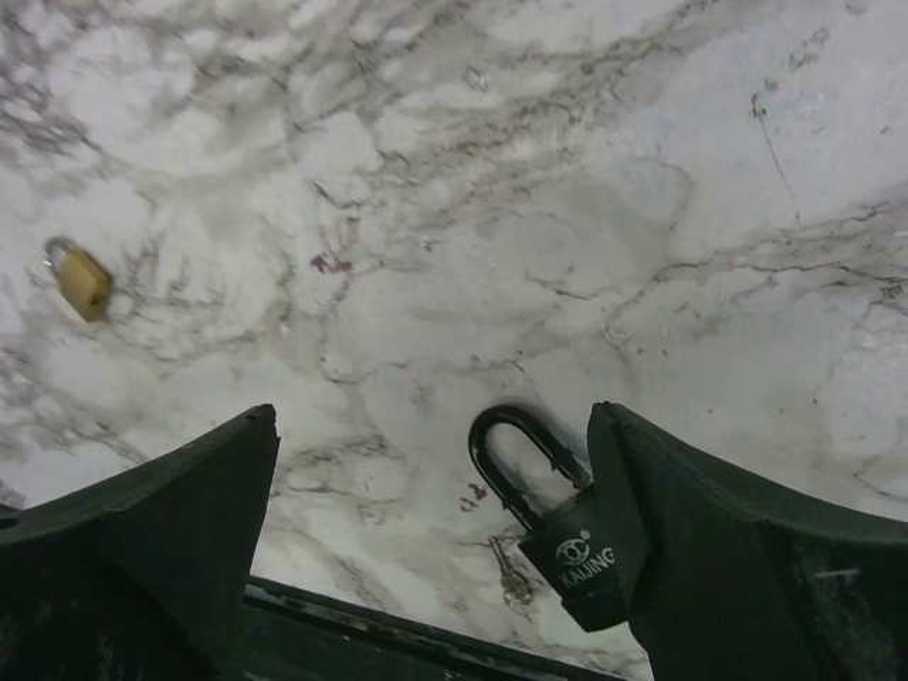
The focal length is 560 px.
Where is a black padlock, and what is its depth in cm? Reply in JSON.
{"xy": [565, 545], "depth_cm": 22.8}
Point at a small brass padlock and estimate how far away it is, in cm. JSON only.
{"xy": [82, 280], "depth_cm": 34.6}
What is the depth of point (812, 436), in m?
0.198
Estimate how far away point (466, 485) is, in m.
0.275
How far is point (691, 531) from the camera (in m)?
0.088
